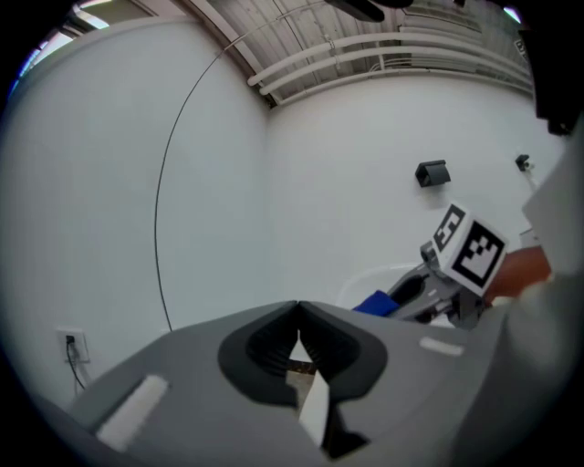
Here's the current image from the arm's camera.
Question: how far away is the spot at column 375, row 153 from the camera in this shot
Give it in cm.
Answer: 83.9 cm.

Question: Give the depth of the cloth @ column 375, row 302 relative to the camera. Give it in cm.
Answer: 17.1 cm.

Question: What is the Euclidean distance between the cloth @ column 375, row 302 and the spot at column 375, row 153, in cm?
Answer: 107.4 cm.

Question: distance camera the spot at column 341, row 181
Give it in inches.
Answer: 35.7 in.

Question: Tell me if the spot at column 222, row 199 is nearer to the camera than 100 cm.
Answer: Yes.

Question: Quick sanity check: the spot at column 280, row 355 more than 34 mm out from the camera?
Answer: Yes.

